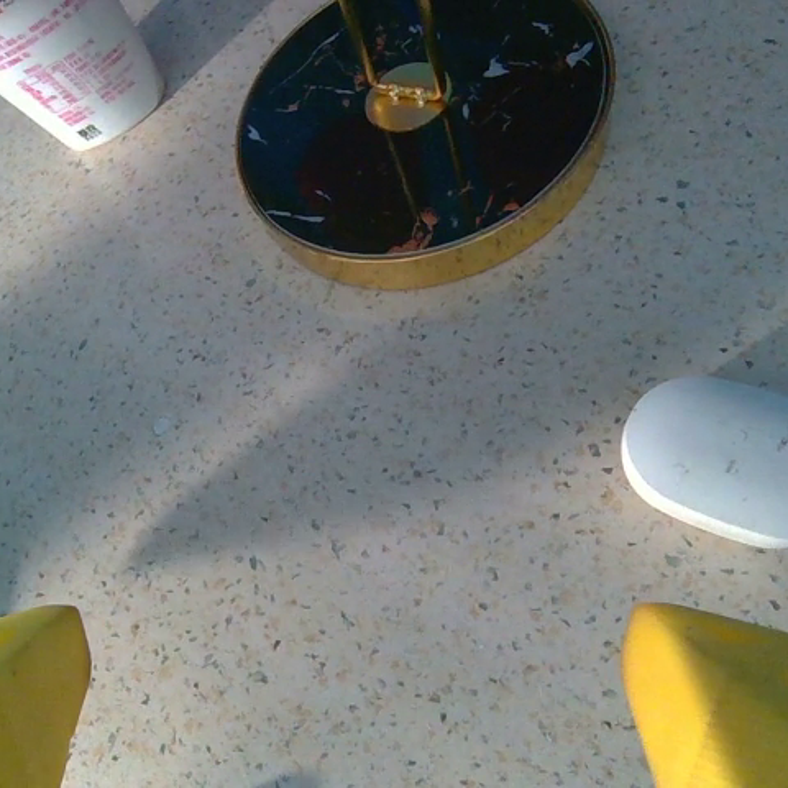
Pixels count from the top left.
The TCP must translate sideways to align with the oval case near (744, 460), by one hundred six millimetres to the right.
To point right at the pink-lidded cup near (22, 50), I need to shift one hundred forty-two millimetres to the left and eighty-seven millimetres up.
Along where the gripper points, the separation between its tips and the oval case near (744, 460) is seventy-nine millimetres.
